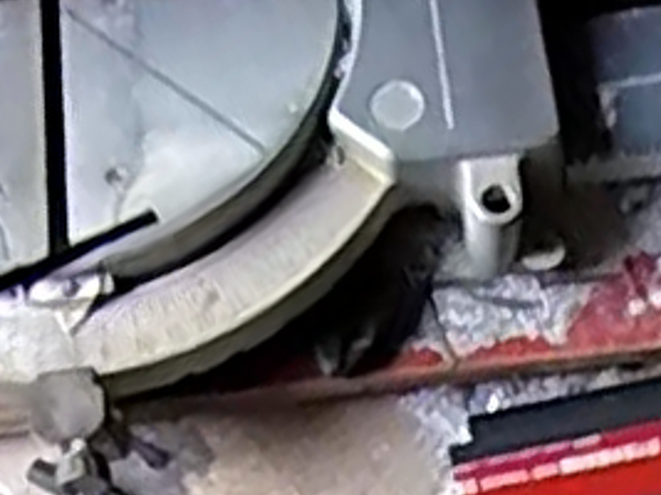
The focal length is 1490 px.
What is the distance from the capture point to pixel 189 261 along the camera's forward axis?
0.719m

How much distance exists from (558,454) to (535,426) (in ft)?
0.061

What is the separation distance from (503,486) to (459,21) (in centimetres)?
22.7

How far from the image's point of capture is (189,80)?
0.720m

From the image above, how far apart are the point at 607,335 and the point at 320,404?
0.151m

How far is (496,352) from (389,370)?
55 millimetres

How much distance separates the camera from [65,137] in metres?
0.728

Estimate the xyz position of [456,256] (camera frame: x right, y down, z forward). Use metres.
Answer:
(0.064, 0.004, 0.755)

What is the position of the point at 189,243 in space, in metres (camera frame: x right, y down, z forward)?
(-0.066, -0.001, 0.716)

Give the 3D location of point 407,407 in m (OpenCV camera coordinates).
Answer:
(0.040, 0.083, 0.772)

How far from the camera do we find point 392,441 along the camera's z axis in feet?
2.532

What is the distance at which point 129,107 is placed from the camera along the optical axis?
722 mm

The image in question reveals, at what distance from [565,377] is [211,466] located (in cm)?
18.8

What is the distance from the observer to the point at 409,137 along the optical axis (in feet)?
2.358

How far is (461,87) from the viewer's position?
0.717m

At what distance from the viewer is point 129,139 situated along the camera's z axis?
28.21 inches

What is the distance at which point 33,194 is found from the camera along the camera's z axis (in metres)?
0.719

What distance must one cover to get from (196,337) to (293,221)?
73mm
